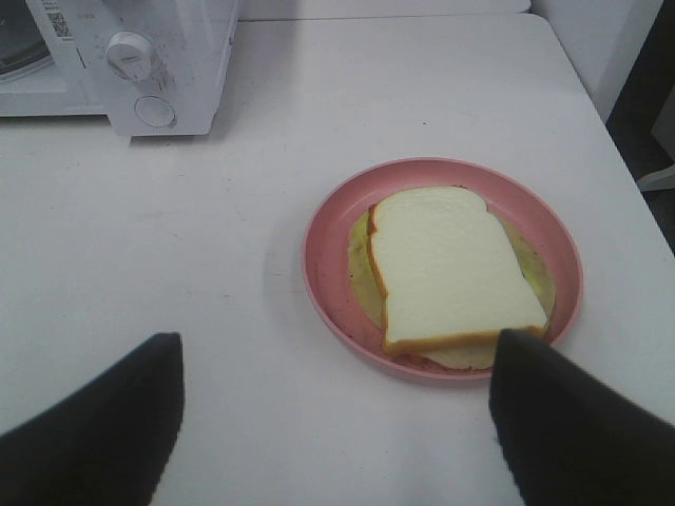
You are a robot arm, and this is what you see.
How far off is the sandwich at (x=452, y=270) from whoever took this picture?
Approx. 14.5 inches.
Are the gripper fingertips closer than 7 inches to the plate at (x=327, y=274)? (yes/no)
No.
The sandwich at (x=452, y=270), relative to the gripper: left side or right side?
Right.
